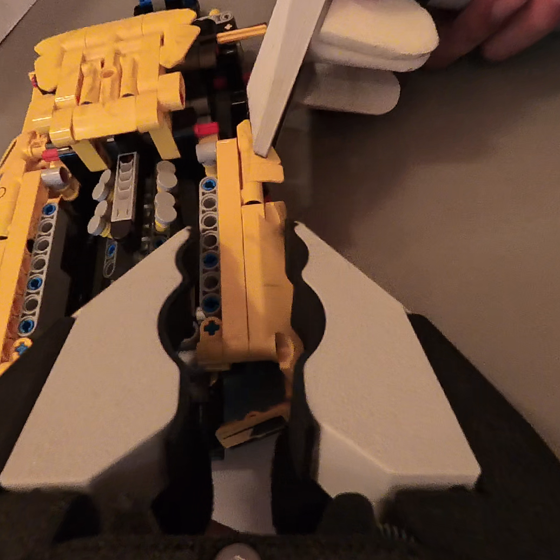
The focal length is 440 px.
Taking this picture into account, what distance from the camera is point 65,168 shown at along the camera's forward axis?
0.168 m

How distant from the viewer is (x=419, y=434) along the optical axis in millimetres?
72

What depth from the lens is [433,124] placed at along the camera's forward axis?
219 mm

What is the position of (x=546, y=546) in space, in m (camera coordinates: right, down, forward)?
(0.034, 0.034, 0.060)

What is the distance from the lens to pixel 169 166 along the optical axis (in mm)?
167

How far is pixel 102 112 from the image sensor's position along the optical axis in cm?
15.3

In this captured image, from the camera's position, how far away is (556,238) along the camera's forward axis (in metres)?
0.189

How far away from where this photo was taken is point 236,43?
203mm

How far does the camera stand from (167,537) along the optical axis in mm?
53

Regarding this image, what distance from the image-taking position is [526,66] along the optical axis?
227 millimetres
